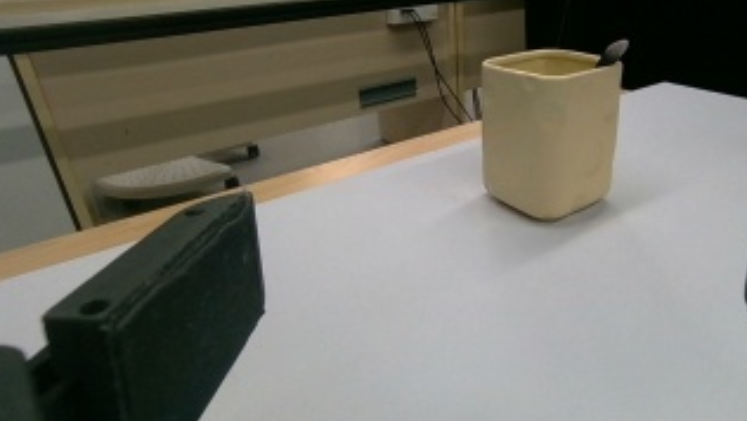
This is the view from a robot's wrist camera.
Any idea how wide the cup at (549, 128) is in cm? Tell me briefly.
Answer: Roughly 9.6 cm.
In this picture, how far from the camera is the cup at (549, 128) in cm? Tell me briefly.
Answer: Roughly 34.3 cm from the viewpoint.
